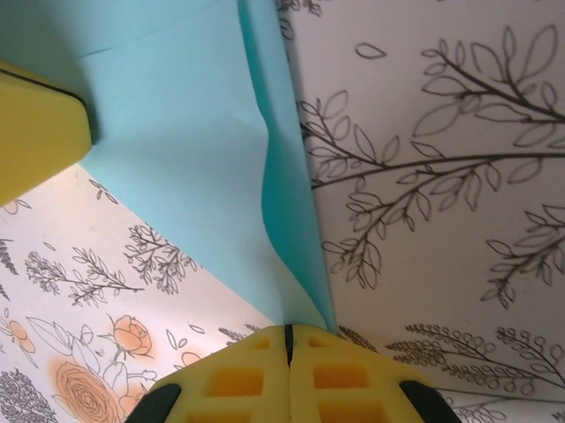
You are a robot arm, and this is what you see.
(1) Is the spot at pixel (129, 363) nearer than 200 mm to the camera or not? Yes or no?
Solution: yes
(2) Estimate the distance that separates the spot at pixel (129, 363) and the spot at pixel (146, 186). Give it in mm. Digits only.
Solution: 76
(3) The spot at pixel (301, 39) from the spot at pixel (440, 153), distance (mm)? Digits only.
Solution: 35
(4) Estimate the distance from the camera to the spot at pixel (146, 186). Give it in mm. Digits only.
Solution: 95
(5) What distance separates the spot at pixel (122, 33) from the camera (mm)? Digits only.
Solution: 82
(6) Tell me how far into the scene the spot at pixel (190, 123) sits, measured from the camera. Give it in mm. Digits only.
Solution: 82
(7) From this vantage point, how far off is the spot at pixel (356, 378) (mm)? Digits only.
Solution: 71
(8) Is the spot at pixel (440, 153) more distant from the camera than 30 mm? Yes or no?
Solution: yes
